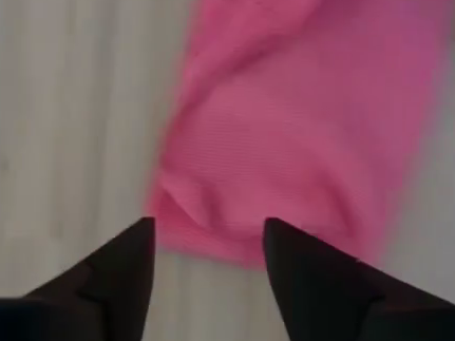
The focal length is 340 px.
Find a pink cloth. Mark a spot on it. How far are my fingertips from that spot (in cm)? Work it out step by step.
Where the fingertips would meet: pixel (216, 237), depth ≈ 11.0 cm
Pink cloth: pixel (315, 58), depth ≈ 18.9 cm
Forward = object depth − fingertip depth = 18.9 − 11.0 = 7.9 cm
Right of the fingertips ≈ 6.2 cm
Down from the fingertips ≈ -8.5 cm
Straight-line distance = √(forward² + right² + down²) = √(7.9² + 6.2² + (-8.5)²) = 13.2 cm
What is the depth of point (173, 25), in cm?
20.5
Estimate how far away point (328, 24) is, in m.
0.189
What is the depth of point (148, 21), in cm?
20.7
